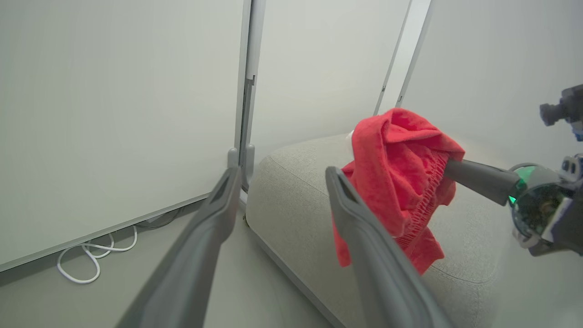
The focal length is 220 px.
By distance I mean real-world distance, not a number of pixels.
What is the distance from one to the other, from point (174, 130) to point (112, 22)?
0.28 metres

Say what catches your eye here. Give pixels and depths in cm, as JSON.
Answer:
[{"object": "held garment", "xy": [401, 173], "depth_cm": 16.4}]

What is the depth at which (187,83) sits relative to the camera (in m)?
0.61

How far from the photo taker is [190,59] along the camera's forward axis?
585 mm

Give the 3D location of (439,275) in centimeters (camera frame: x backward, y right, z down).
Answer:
(-32.1, 21.9, 17.5)

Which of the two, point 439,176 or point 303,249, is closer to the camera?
point 439,176

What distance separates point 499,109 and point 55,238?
5.807 feet

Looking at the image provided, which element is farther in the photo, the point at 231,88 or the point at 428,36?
the point at 428,36

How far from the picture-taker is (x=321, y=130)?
1.17 meters

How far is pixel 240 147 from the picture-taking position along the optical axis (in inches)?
33.47

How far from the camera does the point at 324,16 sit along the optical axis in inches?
33.23

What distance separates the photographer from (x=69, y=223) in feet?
1.72

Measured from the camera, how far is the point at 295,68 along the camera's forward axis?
86.1 cm

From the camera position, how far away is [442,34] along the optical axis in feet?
3.82

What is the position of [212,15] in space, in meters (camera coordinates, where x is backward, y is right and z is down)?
(-0.578, -0.212, -0.378)

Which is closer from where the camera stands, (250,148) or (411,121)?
(411,121)

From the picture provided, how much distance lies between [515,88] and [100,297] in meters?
1.75

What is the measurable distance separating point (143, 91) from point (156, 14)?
18.1 centimetres
